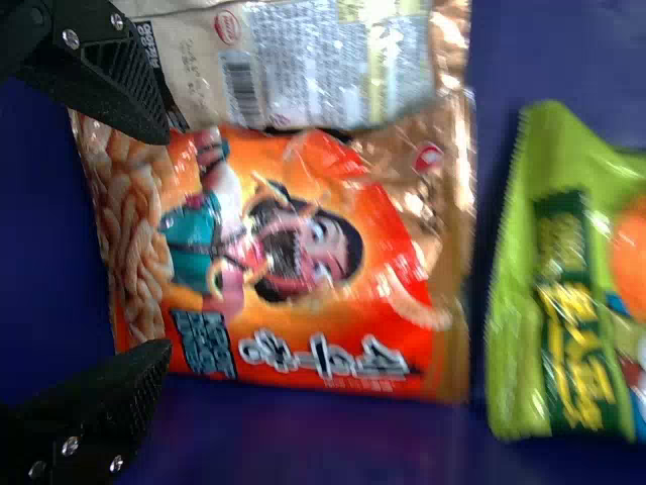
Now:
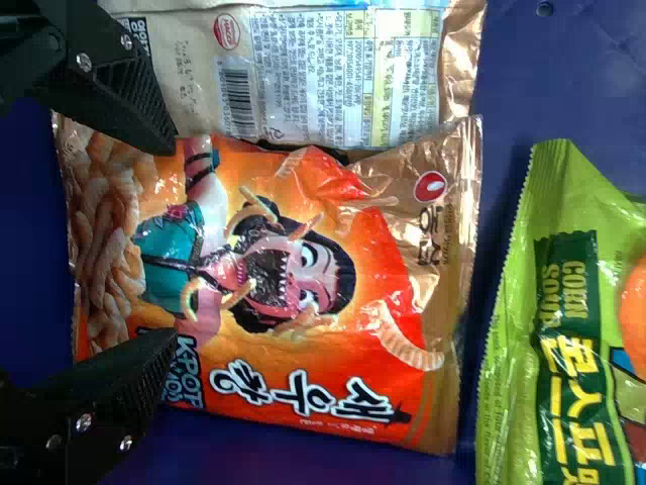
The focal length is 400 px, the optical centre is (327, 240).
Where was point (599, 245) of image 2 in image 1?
[590, 198]
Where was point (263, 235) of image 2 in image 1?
[276, 217]
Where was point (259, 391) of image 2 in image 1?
[285, 359]
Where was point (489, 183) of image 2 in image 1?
[486, 150]
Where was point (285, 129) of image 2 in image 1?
[289, 115]
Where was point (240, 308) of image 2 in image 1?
[261, 285]
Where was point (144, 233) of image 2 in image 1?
[168, 223]
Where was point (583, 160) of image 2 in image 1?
[573, 119]
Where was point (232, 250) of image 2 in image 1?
[249, 232]
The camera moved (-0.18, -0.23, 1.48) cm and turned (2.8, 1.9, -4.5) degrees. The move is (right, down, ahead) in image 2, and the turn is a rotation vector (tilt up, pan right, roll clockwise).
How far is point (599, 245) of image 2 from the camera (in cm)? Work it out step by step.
In image 1: (590, 198)
Lens distortion: small
With the camera's turn undone = (590, 198) rotated by (-2.8, -1.9, 4.5) degrees = (572, 238)
Disparity in x = 572 - 599 = -27 px
Pixels from centre = 572 - 327 = 245 px
Depth = (focal length * move right - pixels from centre * move ahead) / disparity = (400 * (-0.18) - 245 * 1.48) / (-27) = (-72 - 362.6) / (-27) = -434.6 / (-27) = 16.1 cm
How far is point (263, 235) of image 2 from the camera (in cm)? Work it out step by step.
In image 1: (276, 217)
Lens distortion: small
With the camera's turn undone = (276, 217) rotated by (-2.8, -1.9, 4.5) degrees = (264, 232)
Disparity in y = 232 - 235 = -3 px, too small to triangulate
Estimated depth ≈ 17.4 cm
